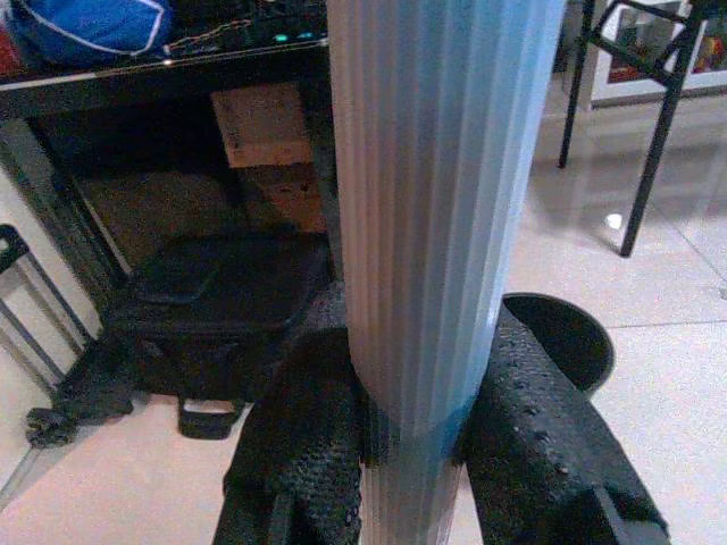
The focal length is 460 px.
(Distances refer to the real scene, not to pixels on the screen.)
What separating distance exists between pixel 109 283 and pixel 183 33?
2.220ft

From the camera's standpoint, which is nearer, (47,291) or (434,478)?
(434,478)

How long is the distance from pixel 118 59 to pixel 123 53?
2.2 cm

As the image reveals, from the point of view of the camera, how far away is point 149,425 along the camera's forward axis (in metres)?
1.069

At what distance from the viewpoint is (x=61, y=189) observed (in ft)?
3.577

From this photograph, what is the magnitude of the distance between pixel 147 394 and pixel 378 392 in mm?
1236

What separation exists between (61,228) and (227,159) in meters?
0.460

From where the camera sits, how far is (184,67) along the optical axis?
0.917 m

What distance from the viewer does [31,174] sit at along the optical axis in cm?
105.3

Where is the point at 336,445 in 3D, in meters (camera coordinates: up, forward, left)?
(-0.023, 0.062, 0.004)

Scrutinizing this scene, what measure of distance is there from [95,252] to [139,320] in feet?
1.083

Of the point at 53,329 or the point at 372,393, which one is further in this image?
the point at 53,329

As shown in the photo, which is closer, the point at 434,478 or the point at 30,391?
the point at 434,478

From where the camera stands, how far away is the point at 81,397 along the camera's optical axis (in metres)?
1.052

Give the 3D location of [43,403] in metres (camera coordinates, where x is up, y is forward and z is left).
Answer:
(-0.312, 1.086, 0.754)

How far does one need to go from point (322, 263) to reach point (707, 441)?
2.806 ft

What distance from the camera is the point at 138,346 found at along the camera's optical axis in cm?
101.7

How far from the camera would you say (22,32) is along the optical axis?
899 mm

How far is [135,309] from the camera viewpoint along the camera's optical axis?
1036 millimetres

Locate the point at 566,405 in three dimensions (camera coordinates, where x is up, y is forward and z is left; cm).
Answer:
(-1.9, 6.5, -2.8)

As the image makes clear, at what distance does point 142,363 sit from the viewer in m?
1.050
